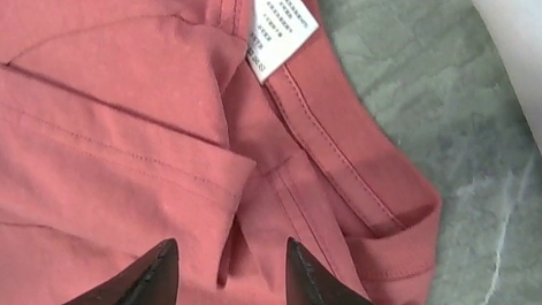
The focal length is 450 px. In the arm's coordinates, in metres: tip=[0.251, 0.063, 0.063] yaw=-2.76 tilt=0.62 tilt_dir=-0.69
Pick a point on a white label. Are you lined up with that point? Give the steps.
White label: pixel (284, 22)
Going straight down, the gripper lands at: (263, 213)
Error right in the picture: about 0.006 m
Error up in the picture: about 0.072 m
Picture right, in the arm's axes = (cos(yaw), sin(yaw)) = (cos(-2.76), sin(-2.76)) = (-0.928, -0.372)
Picture up, in the arm's axes = (-sin(yaw), cos(yaw)) = (0.372, -0.928)
Move = error right * picture right + error up * picture up = 0.006 * (-0.928, -0.372) + 0.072 * (0.372, -0.928) = (0.021, -0.069) m
Target = tip + move = (0.251, 0.063) + (0.021, -0.069) = (0.272, -0.006) m
Distance to move = sqrt(0.021^2 + (-0.069)^2) = 0.072 m
Lined up (within 0.02 m)? 0.072 >= 0.02, so no
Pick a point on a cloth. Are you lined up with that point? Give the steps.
Cloth: pixel (71, 114)
Going straight down, the gripper lands at: (263, 213)
Error right in the picture: about -0.086 m
Error up in the picture: about 0.036 m
Picture right, in the arm's axes = (cos(yaw), sin(yaw)) = (cos(-2.76), sin(-2.76)) = (-0.928, -0.372)
Picture up, in the arm's axes = (-sin(yaw), cos(yaw)) = (0.372, -0.928)
Move = error right * picture right + error up * picture up = -0.086 * (-0.928, -0.372) + 0.036 * (0.372, -0.928) = (0.093, -0.001) m
Target = tip + move = (0.251, 0.063) + (0.093, -0.001) = (0.344, 0.062) m
Distance to move = sqrt(0.093^2 + (-0.001)^2) = 0.093 m
Lined up (within 0.02 m)? 0.093 >= 0.02, so no
